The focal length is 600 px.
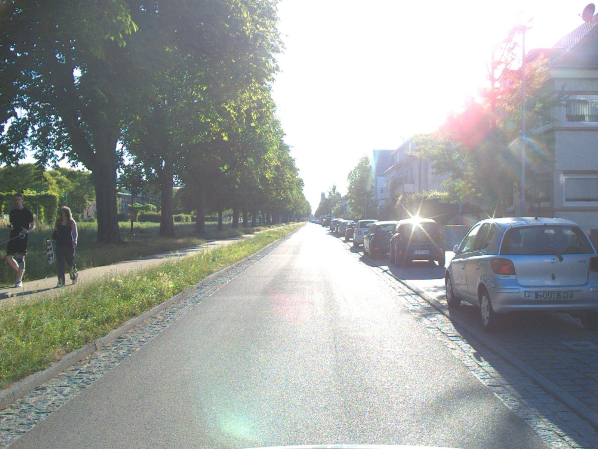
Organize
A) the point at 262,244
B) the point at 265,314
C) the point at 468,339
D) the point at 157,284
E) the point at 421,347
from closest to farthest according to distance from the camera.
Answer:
the point at 421,347 < the point at 468,339 < the point at 265,314 < the point at 157,284 < the point at 262,244

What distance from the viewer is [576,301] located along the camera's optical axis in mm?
7328

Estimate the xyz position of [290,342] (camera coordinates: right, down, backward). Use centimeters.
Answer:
(-10, 137, -740)

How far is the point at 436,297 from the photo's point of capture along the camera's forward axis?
11550mm

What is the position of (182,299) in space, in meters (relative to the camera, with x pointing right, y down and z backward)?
(-2.20, 1.36, -11.60)

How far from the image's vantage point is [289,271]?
55.5 ft

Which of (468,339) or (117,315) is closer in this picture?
(468,339)

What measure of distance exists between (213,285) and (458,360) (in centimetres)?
829

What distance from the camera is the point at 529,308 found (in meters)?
8.43

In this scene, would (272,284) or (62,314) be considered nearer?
(62,314)

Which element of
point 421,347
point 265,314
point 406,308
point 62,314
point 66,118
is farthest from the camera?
point 66,118

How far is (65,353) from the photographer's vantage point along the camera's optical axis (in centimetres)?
673

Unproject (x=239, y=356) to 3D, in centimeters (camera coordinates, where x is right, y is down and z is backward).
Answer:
(-66, 140, -678)

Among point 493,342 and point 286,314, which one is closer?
point 493,342

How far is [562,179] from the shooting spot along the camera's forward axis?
2372 cm

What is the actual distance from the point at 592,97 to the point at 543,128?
2.24 m

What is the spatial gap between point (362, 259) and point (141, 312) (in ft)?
46.9

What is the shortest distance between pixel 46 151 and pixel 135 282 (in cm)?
1859

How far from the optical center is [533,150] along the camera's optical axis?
72.3 ft

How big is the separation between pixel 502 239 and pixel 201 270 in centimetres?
935

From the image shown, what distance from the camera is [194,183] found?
50.7m

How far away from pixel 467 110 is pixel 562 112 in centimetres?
422

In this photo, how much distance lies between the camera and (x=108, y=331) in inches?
310
